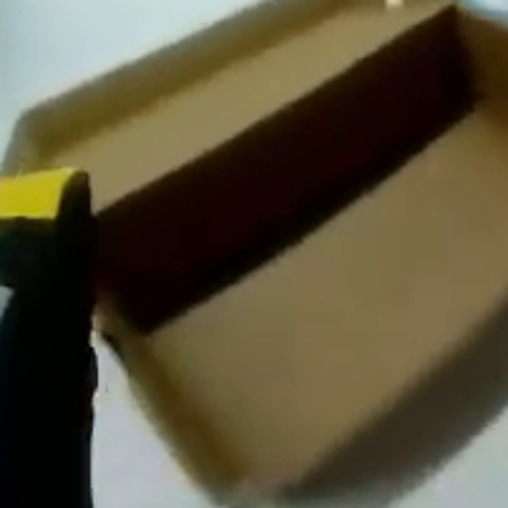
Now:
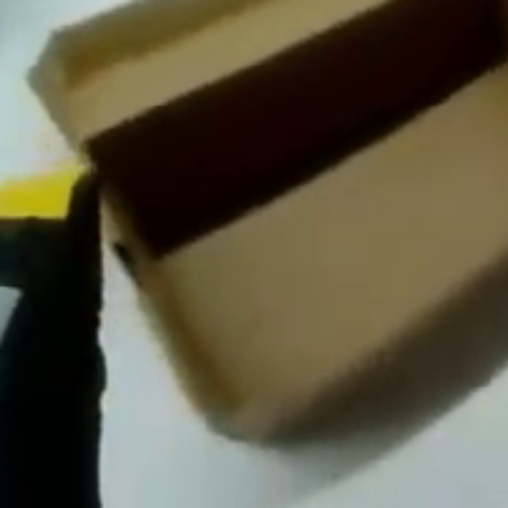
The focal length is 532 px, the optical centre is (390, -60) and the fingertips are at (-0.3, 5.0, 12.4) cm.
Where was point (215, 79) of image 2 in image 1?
[183, 162]
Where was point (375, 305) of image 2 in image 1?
[369, 366]
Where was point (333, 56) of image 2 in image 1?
[301, 123]
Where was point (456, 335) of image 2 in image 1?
[453, 383]
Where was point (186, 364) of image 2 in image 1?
[182, 442]
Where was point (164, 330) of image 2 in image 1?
[158, 411]
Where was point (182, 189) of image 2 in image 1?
[163, 265]
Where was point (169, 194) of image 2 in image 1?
[151, 271]
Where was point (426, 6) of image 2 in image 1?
[390, 65]
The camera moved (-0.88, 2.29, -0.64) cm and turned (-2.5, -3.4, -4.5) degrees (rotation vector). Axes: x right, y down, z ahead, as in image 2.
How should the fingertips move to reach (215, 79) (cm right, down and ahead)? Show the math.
In image 1: (183, 162)
Lens distortion: too large to triangulate
Depth ≈ 25.3 cm
Right of the camera ≈ -8.9 cm
Down from the camera ≈ 7.0 cm
From the fingertips = (right, down, depth) − fingertips = (-8.9, 7.0, 25.3) − (-0.3, 5.0, 12.4) = (-8.6, 2.0, 12.9) cm
Between the fingers? no
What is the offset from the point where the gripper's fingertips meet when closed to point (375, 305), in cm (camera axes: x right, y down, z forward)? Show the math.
In image 1: (369, 366)
Lens distortion: too large to triangulate
Depth ≈ 23.0 cm
Right of the camera ≈ -0.7 cm
Down from the camera ≈ 19.1 cm
From the fingertips = (right, down, depth) − fingertips = (-0.7, 19.1, 23.0) − (-0.3, 5.0, 12.4) = (-0.4, 14.1, 10.6) cm
Between the fingers? no
